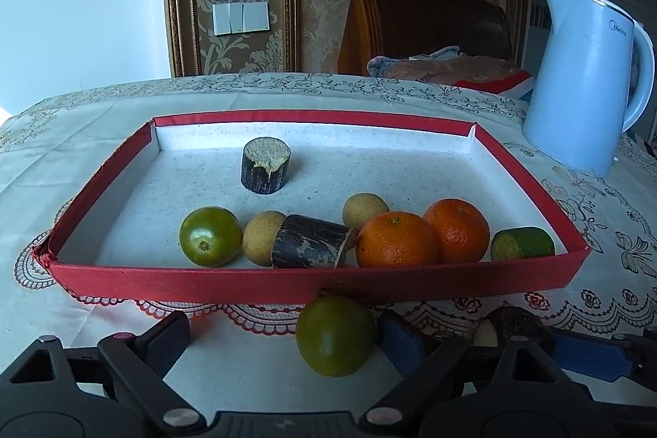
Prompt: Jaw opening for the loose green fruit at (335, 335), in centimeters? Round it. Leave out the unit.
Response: 3

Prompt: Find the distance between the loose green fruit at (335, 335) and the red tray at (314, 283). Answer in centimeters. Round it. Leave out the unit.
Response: 3

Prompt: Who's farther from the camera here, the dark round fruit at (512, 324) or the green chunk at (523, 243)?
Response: green chunk

